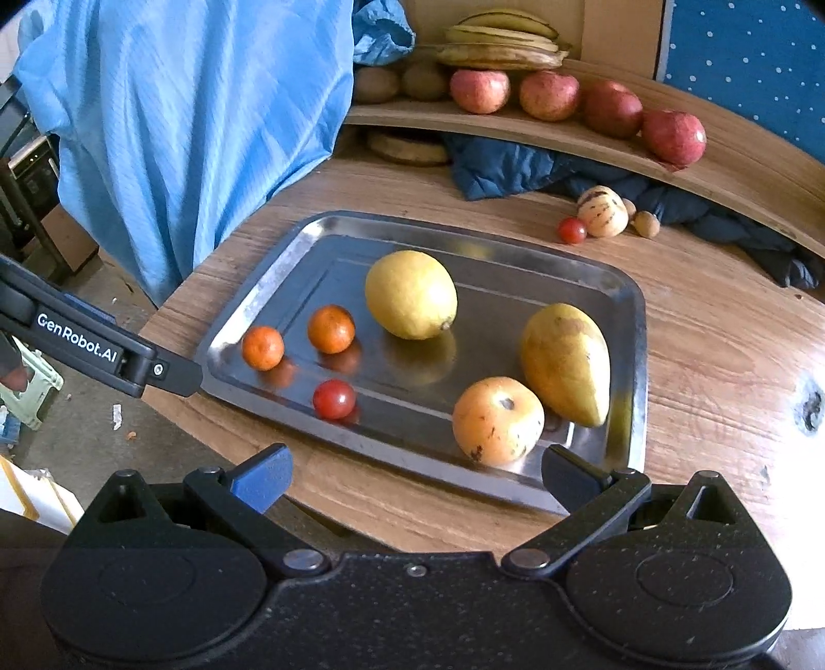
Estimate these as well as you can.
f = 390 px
[request] Scrolling through this picture from its lower end, which of the tomato located at (333, 399) or the lemon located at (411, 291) do you come across first?
[reply] the tomato
[request] If the camera can't move and both are equally far away, which of the lemon or the tray located at (408, 387) would need a more wide-angle setting to fill the picture?
[reply] the tray
[request] If the lemon were laid flat and centered on top of the tray located at (408, 387), would it overhang the edges?
[reply] no
